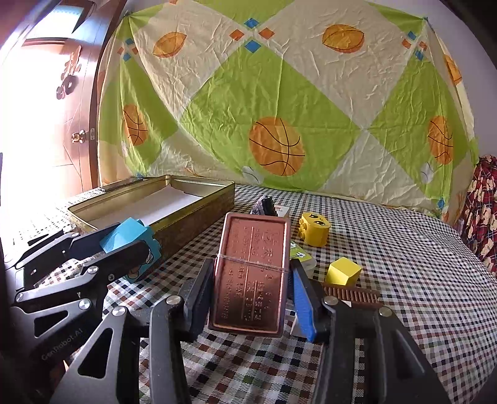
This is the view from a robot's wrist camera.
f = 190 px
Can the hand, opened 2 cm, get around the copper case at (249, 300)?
no
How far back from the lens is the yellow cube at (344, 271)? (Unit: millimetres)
173 mm
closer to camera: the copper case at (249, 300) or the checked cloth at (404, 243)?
the copper case
